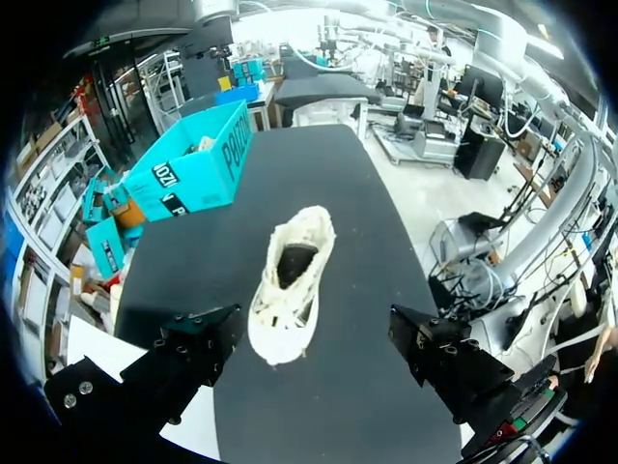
1. What's the straight distance from the shoe @ <284, 308> over to the shoebox @ <175, 181>?
Roughly 37.5 centimeters
2. Would the shoe go between two walls 5 centimeters apart? (Y/N)
N
3. What's the depth to the shoe?
Roughly 23.9 centimeters
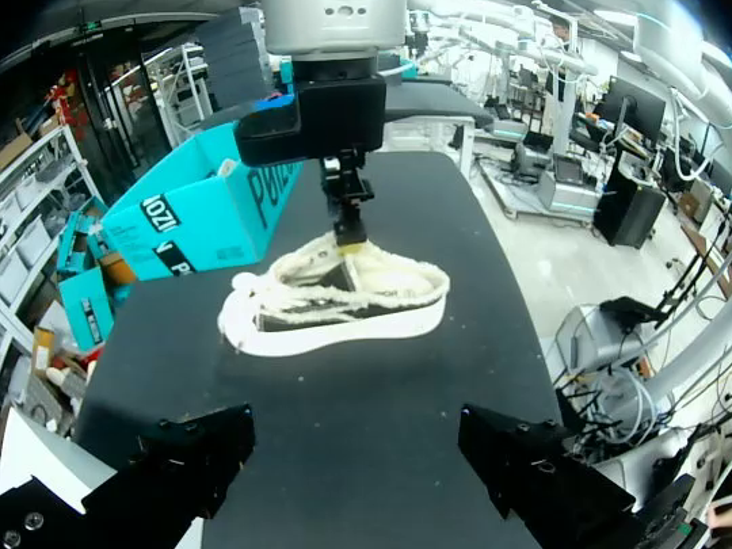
4. What's the straight distance from the shoebox @ <204, 213> over to the shoe @ <321, 296>?
Roughly 24.0 centimeters
5. What's the depth to the shoebox @ <204, 213>?
Roughly 34.0 centimeters
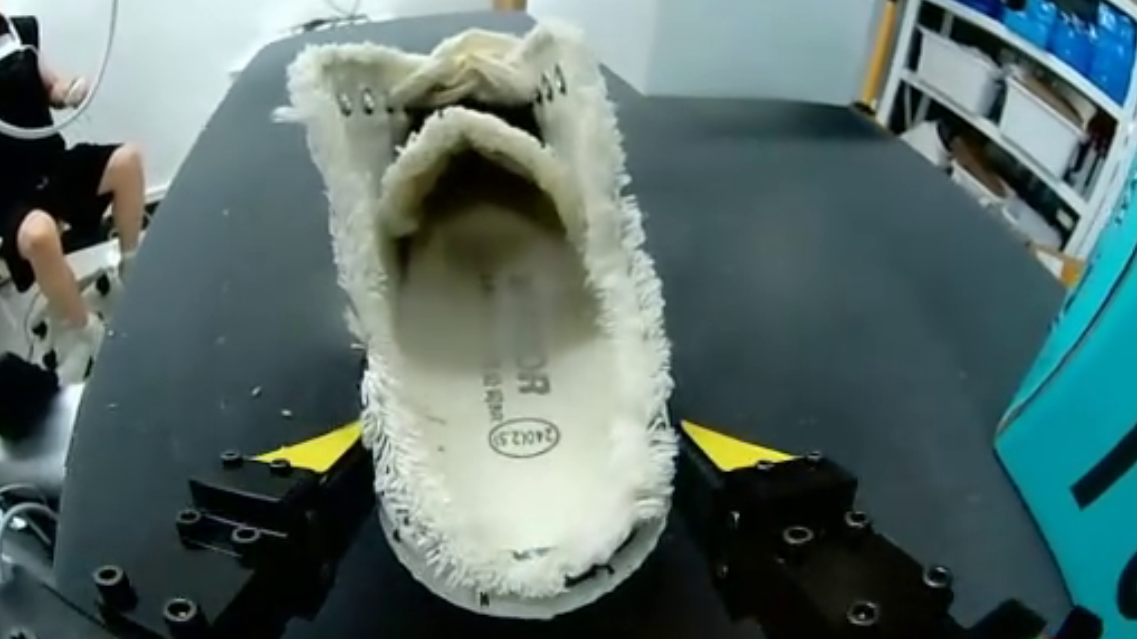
6. What's the straight distance from the insole @ <508, 372> over to the shoe @ <497, 275>?
Roughly 3.1 centimeters
7. What's the depth to the shoe @ <497, 275>?
Roughly 14.0 centimeters
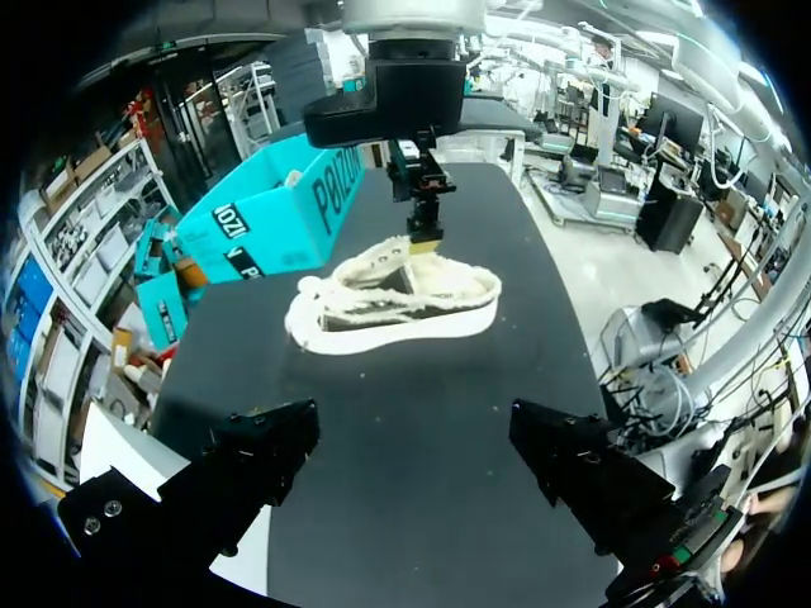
8. What's the straight distance from the shoebox @ <257, 227> over to the shoe @ <387, 297>?
Roughly 27.0 centimeters
9. What's the depth to the shoe @ <387, 297>?
Roughly 24.4 centimeters
